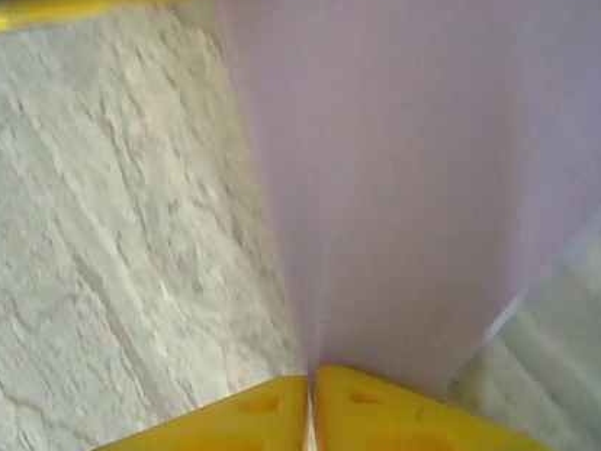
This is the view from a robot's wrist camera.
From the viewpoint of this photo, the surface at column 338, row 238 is 87 mm away.
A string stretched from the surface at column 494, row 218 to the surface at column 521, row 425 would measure 30 mm.
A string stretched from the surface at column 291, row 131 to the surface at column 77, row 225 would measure 59 mm.
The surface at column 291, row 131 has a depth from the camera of 86 mm.
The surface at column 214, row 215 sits 98 mm from the camera.
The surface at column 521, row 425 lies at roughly 79 mm from the camera.
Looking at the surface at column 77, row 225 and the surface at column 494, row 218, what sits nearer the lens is the surface at column 494, row 218.
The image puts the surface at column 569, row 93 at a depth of 64 mm.
